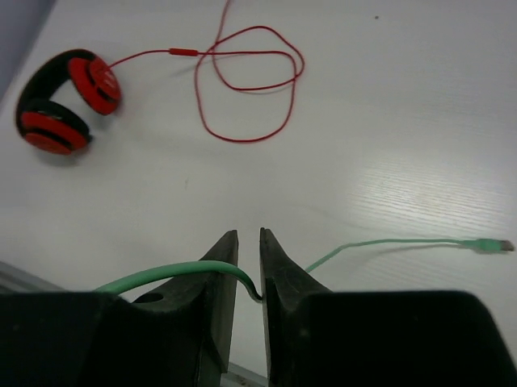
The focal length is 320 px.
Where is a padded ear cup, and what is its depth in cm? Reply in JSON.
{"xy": [52, 128], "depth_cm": 43.5}
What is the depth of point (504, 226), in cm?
31.7
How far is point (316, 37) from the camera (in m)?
0.44
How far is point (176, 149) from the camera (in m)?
0.45
